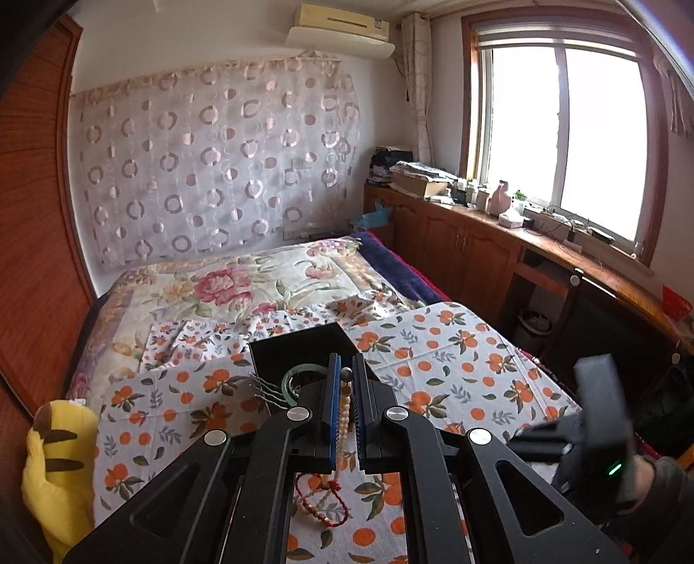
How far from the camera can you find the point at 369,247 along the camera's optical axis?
4.702ft

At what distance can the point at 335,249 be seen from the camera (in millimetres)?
1423

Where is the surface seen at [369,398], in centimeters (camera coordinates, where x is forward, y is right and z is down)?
(9.2, 0.8, 3.8)

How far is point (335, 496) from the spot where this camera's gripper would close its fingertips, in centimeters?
18.7

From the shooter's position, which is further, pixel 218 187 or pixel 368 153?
pixel 368 153

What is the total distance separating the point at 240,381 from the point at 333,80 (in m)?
2.23

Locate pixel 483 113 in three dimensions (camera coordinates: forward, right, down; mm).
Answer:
(1466, 1032, -1375)

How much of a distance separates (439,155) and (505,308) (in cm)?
135.6

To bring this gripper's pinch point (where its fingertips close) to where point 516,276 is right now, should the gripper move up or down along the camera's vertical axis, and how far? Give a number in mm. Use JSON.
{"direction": "up", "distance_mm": 135}

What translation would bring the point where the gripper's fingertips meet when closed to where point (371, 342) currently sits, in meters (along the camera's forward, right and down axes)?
(0.288, 0.041, 0.041)

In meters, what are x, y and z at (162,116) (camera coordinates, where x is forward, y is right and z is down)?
(1.210, -1.296, -1.255)

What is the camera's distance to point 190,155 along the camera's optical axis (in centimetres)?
147.6

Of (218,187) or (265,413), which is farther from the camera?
(218,187)

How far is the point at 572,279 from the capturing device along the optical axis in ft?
1.74

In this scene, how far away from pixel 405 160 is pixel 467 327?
1.95 meters

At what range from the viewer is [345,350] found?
34.9 centimetres

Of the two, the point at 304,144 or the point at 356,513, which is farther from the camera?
the point at 304,144

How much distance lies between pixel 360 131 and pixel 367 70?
0.61m

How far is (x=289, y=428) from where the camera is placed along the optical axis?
0.235 ft

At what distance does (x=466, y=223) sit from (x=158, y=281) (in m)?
1.67

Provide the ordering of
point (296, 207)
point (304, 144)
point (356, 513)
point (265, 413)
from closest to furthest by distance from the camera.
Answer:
point (356, 513)
point (265, 413)
point (304, 144)
point (296, 207)

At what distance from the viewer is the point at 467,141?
160.6cm

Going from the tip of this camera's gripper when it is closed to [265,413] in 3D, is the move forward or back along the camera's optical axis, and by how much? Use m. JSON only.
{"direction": "forward", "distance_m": 0.166}

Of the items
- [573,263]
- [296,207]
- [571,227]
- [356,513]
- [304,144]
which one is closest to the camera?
[356,513]

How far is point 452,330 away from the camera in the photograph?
0.45 m

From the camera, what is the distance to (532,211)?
4.294 ft

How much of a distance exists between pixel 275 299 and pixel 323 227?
1.36m
